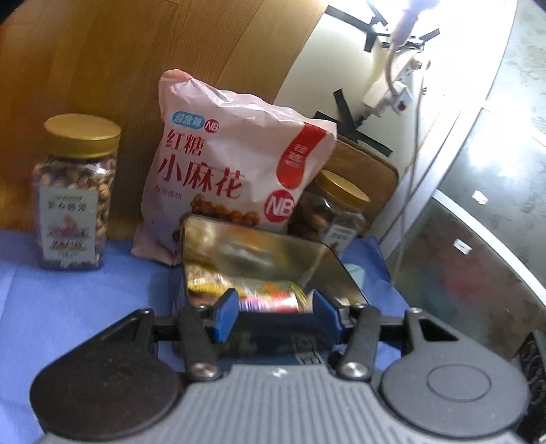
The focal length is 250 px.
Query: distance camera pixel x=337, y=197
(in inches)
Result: 14.1 inches.
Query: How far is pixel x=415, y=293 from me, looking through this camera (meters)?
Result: 0.544 meters.
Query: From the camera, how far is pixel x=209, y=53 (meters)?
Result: 0.233 meters.
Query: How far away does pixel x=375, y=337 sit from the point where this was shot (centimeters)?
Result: 7.5 centimeters.
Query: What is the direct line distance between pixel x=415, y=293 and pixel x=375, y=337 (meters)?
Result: 0.566 meters.
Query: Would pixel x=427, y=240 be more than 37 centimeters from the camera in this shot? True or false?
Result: True.
